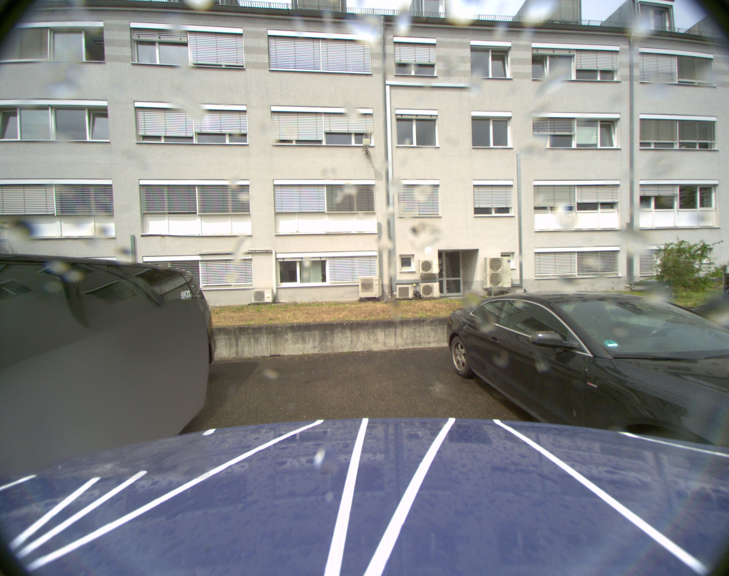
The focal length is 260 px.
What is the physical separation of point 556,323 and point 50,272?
16.1 meters

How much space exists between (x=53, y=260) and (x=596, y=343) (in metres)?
16.6

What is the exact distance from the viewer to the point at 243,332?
5505 mm

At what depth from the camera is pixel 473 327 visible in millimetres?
3773

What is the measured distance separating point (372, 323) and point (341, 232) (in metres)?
5.97

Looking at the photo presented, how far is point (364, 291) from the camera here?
34.8 ft

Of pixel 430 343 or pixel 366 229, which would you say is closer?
pixel 430 343

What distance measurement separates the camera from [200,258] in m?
10.5

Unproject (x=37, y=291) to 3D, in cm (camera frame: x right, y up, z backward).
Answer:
(-263, -1, -205)

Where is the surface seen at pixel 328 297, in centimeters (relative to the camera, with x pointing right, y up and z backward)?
(-160, -28, -1087)

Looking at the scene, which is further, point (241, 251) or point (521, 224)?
point (521, 224)

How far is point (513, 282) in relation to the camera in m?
11.6

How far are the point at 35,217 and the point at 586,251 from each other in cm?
2310

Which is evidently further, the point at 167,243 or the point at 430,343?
the point at 167,243

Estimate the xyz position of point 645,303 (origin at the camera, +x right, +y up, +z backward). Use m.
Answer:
(8.45, -0.38, -7.75)

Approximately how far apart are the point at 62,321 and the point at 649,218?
19.4 meters

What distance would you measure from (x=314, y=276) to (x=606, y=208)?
49.1ft

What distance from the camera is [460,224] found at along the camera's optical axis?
11265mm

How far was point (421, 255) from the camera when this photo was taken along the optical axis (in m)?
11.2

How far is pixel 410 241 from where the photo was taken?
11135 mm

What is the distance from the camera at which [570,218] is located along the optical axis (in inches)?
470
